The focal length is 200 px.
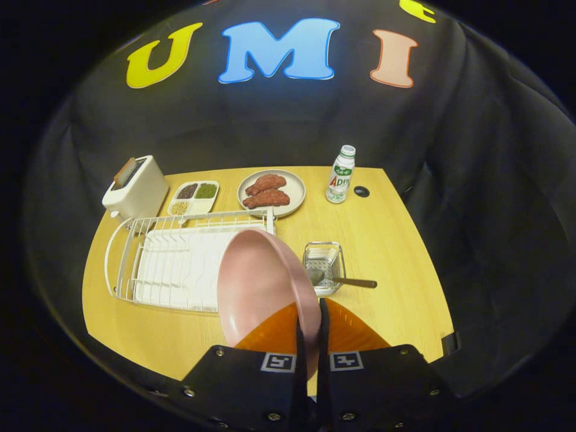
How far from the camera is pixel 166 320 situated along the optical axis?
0.314 metres

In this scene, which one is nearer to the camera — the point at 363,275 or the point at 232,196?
the point at 363,275

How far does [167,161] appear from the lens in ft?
2.069

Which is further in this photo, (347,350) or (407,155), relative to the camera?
(407,155)

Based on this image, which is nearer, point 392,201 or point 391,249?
point 391,249

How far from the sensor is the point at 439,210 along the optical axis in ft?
2.131

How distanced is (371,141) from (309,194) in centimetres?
33.5

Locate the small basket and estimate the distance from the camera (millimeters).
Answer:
(324,264), 404 millimeters

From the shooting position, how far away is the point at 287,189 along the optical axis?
23.15 inches

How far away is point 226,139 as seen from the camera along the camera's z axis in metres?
0.599

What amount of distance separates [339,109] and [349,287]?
58.7cm

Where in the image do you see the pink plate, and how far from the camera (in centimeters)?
[260, 282], 20.5 centimeters

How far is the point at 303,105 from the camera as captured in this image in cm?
51.5

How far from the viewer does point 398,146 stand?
25.08 inches

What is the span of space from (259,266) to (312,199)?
0.398 meters

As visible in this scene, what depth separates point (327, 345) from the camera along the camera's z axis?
75mm

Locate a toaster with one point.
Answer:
[134,187]

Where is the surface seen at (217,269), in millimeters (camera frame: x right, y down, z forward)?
(-162, 135, 409)

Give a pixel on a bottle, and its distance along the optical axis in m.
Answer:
[341,174], 0.470 m

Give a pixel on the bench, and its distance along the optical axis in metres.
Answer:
(398,257), 0.427 metres

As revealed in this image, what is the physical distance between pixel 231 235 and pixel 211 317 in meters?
0.231

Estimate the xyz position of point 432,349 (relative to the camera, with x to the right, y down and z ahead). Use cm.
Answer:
(30.5, 34.0, 23.7)

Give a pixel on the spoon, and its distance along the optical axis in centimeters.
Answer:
[344,280], 30.6 centimeters
